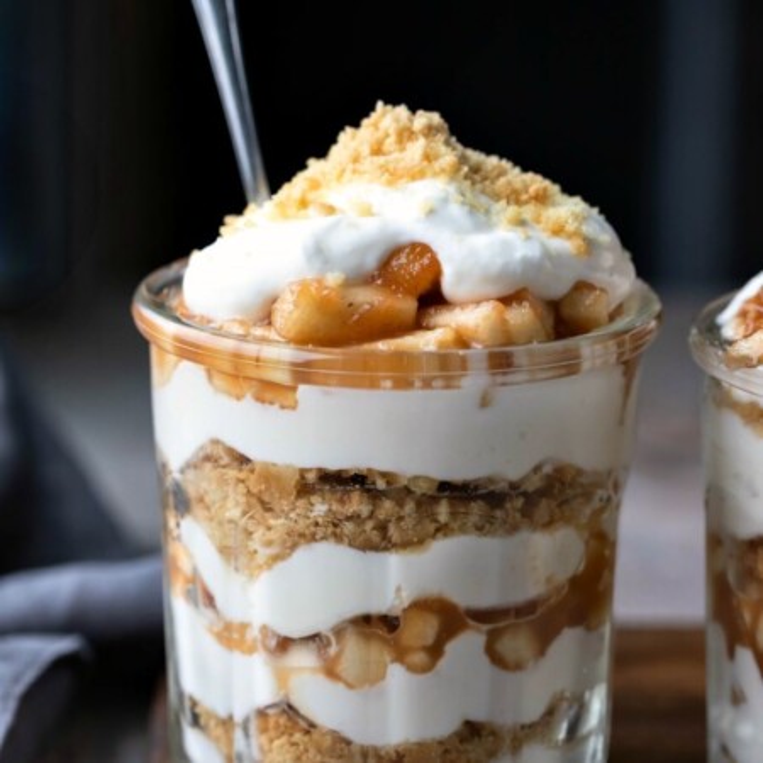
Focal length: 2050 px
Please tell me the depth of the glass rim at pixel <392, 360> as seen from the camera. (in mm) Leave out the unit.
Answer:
312
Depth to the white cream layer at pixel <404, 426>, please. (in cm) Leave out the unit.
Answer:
31.6
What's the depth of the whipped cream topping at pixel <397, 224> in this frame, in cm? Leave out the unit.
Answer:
32.2
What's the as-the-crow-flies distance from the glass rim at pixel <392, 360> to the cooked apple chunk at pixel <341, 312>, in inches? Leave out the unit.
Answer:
0.4
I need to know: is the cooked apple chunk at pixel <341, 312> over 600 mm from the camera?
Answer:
no
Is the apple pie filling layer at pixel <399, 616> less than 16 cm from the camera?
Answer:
no
